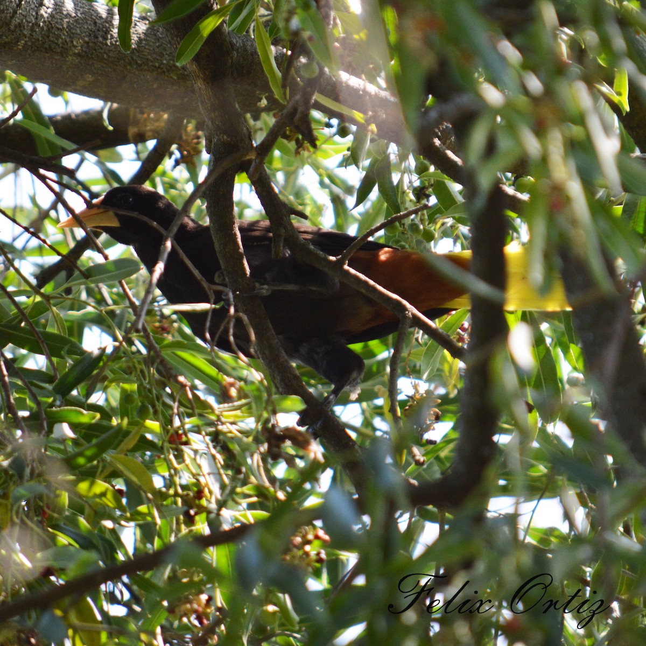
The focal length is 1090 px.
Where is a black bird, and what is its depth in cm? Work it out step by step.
Position in the image: (296, 286)
Edge pixels: (63, 224), (567, 306)
Size in the image = √((567 − 63)² + (306 − 224)²) = 511 px
Physical size ≈ 41.0 cm
Distance from the camera = focal length × physical size / size in the image = 1090 × 41.0 / 511 = 87.5 cm
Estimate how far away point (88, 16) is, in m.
0.76
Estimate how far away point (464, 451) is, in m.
0.46
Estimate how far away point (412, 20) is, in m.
0.44
